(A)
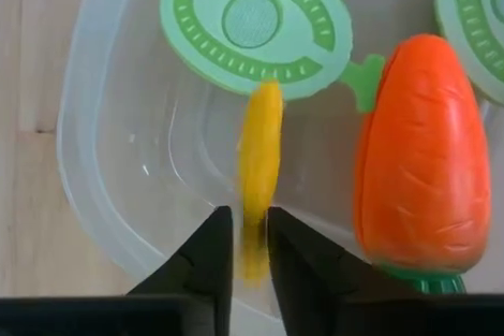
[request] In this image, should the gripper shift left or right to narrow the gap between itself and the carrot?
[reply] right
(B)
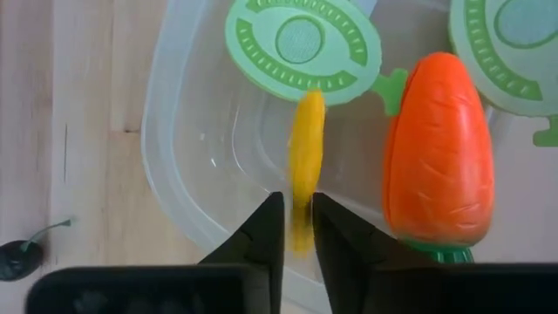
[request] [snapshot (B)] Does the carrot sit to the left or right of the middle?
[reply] right
